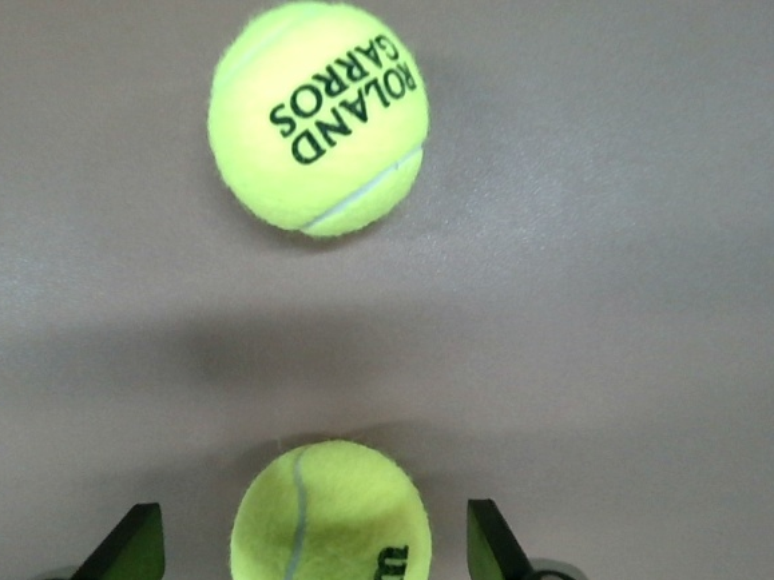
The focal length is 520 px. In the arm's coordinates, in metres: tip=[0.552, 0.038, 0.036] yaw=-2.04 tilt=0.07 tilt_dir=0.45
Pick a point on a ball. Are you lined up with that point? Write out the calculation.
Ball: pixel (330, 541)
Where the gripper would land: (315, 511)
Error right in the image ~ 0.006 m
Error up in the image ~ -0.001 m
Image right, in the arm's axes = (cos(yaw), sin(yaw)) = (cos(-2.04), sin(-2.04)) = (-0.452, -0.892)
Image up, in the arm's axes = (-sin(yaw), cos(yaw)) = (0.892, -0.452)
Move = error right * image right + error up * image up = 0.006 * (-0.452, -0.892) + (-0.001) * (0.892, -0.452) = (-0.004, -0.005) m
Goal = tip + move = (0.552, 0.038) + (-0.004, -0.005) = (0.548, 0.033) m
Distance to move = sqrt((-0.004)**2 + (-0.005)**2) = 0.006 m
Lined up (within 0.02 m)? 0.006 < 0.02, so yes
